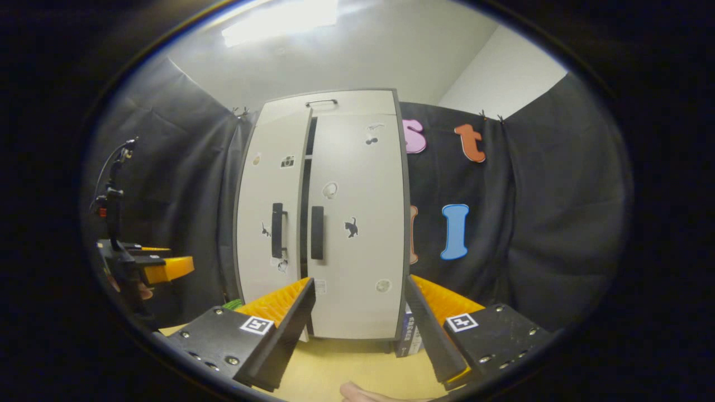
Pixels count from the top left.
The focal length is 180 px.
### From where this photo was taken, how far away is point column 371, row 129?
500 millimetres

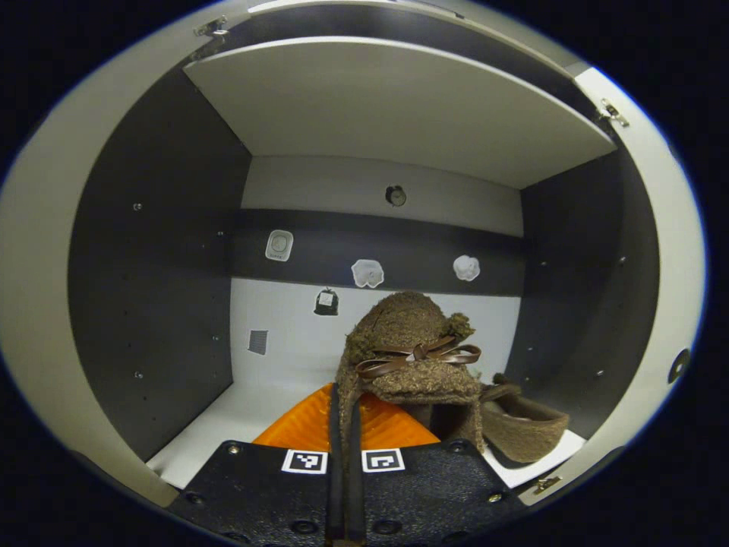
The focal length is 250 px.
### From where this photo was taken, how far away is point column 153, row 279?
151 millimetres

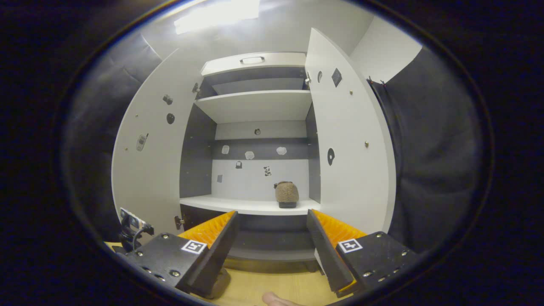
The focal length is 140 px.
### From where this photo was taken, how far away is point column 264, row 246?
447 millimetres

